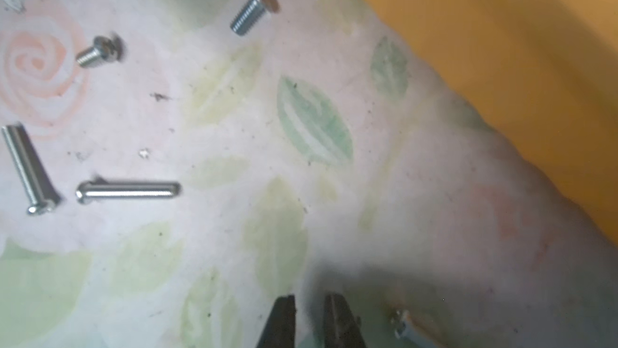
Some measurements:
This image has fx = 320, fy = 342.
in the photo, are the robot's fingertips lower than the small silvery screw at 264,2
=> Yes.
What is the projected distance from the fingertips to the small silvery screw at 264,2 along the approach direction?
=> About 0.061 m.
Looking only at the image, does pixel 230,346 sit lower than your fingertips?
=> Yes.
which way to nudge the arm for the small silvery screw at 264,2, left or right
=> Looks like left.
